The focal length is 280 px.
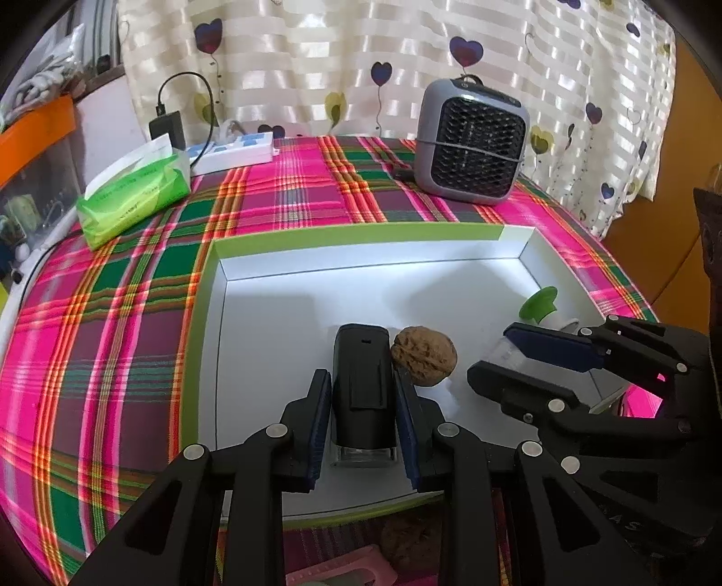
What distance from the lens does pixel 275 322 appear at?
15.3cm

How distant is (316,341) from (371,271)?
2.55 inches

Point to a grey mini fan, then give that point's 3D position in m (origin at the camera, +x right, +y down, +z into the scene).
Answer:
(472,144), at (0.109, -0.159, 0.225)

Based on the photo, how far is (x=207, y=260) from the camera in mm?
135

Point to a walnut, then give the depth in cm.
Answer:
(424, 356), 12.3 cm

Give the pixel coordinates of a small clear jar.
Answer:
[510, 356]

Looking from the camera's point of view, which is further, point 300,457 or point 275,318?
point 275,318

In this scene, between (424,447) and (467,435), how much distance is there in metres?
0.01

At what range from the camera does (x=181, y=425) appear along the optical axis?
0.257ft

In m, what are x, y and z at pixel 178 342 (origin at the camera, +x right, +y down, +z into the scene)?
(-0.108, 0.022, 0.139)

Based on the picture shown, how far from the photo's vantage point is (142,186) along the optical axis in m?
0.20

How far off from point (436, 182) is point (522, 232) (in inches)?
4.19

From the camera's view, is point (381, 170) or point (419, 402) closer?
point (419, 402)

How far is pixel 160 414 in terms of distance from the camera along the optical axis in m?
0.11

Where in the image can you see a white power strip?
(235, 153)

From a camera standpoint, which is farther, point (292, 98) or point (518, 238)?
point (292, 98)

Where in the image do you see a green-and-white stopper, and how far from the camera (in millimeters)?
(539,306), 141 millimeters

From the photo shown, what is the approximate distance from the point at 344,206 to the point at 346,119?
0.27 m

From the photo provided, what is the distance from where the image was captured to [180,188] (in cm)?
22.1

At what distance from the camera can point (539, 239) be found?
18.8 cm

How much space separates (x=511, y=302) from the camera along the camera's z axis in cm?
18.2

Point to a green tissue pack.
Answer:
(136, 199)

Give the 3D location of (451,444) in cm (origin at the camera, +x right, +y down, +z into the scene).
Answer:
(2.6, 4.0, 7.0)
